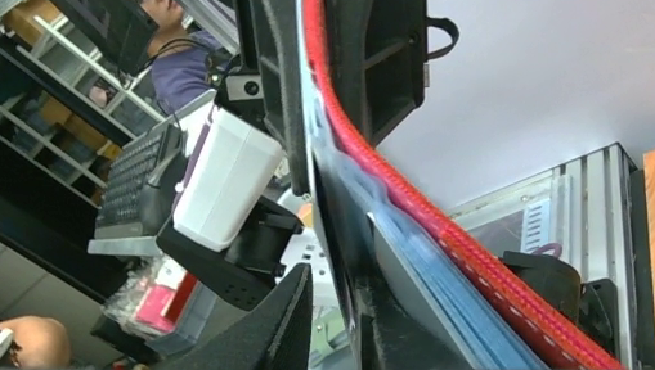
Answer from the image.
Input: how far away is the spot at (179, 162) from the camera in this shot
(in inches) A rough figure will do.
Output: 25 inches
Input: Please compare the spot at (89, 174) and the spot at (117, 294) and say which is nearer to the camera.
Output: The spot at (117, 294)
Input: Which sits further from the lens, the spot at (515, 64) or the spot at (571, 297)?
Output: The spot at (515, 64)
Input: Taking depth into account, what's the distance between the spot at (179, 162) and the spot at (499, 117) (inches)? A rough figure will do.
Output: 16 inches
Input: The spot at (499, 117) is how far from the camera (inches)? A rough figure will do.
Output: 28 inches
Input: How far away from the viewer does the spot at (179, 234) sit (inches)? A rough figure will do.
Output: 19 inches
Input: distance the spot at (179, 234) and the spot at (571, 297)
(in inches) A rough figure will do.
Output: 13 inches
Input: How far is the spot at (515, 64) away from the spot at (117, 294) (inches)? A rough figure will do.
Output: 147 inches
